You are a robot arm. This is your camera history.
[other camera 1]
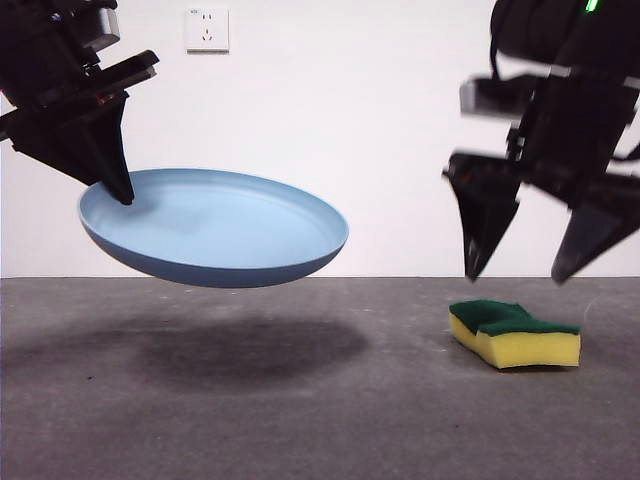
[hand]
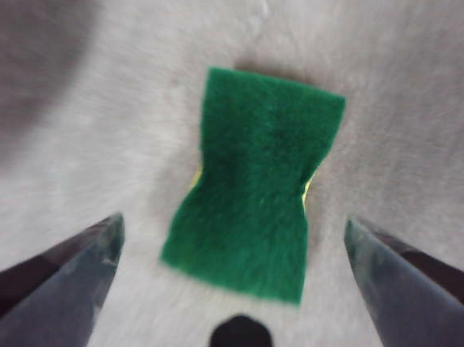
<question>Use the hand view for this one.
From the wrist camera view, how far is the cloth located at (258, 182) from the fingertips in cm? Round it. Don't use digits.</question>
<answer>four centimetres</answer>
